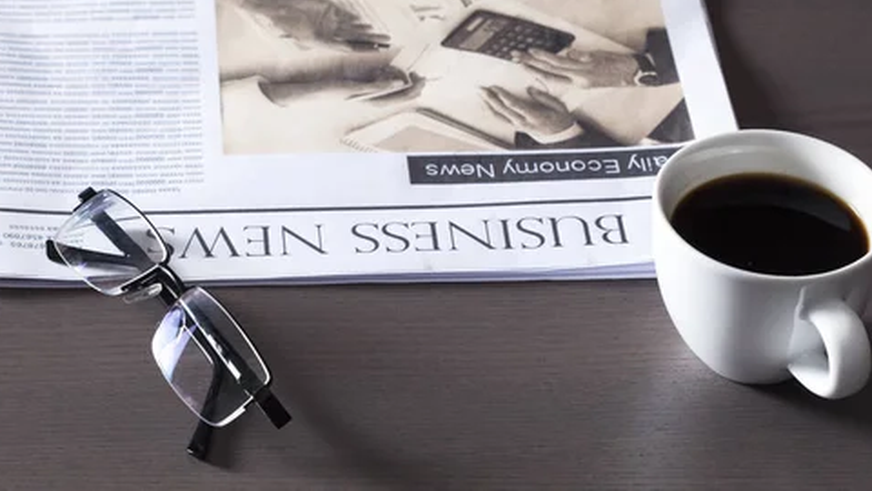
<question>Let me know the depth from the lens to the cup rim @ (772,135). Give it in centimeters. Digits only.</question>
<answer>84.0</answer>
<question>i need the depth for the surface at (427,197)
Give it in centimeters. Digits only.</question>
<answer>89.4</answer>
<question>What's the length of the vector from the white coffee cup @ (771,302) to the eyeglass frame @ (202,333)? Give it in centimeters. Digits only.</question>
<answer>20.9</answer>
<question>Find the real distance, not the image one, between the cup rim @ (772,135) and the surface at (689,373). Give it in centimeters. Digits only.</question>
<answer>9.4</answer>
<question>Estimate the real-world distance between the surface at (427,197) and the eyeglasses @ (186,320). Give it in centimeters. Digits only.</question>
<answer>11.6</answer>
